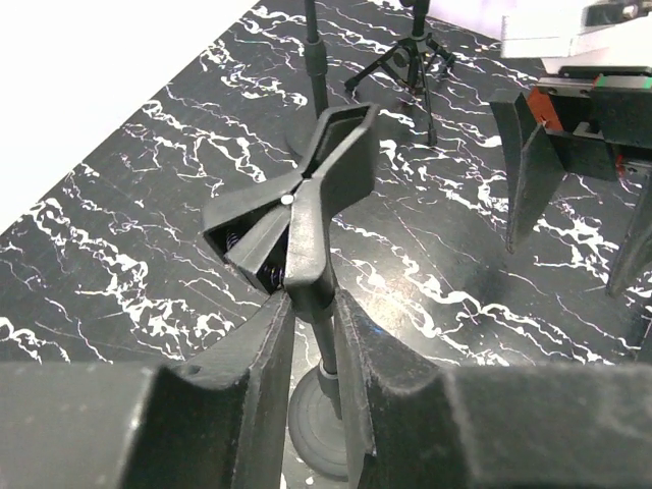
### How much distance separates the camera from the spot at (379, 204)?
490 millimeters

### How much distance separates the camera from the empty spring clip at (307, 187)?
155 millimeters

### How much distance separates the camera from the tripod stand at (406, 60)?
487 millimeters

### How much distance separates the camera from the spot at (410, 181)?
499 millimeters

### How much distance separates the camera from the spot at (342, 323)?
113 millimeters

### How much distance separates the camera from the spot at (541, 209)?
313 millimeters

